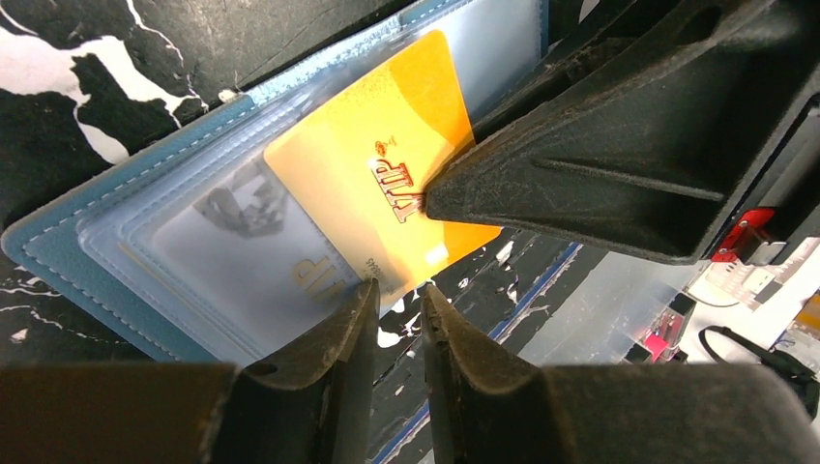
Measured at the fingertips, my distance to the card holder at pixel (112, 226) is 87 millimetres.
